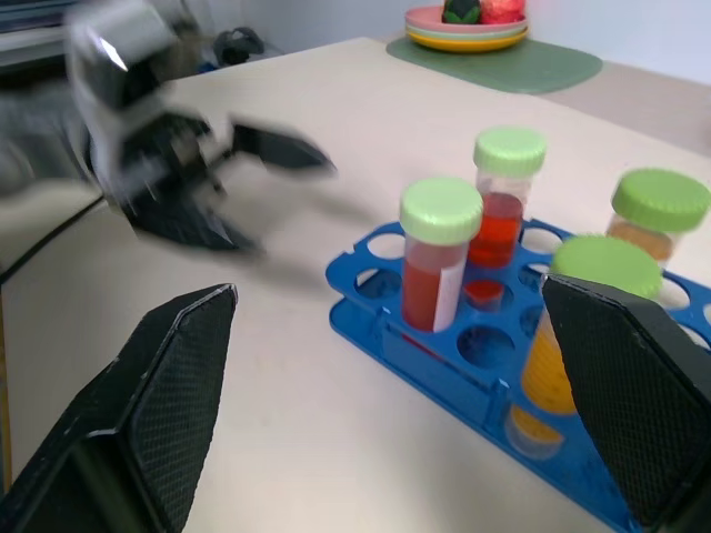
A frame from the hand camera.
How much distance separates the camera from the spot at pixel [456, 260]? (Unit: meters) 0.199 m
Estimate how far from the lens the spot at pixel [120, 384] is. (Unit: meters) 0.061 m
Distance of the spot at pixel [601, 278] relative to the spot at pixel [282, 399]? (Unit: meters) 0.178 m
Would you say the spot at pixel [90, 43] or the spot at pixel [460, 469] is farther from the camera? The spot at pixel [460, 469]
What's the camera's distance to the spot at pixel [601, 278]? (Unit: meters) 0.151 m
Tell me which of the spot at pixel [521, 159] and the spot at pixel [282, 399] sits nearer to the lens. The spot at pixel [521, 159]
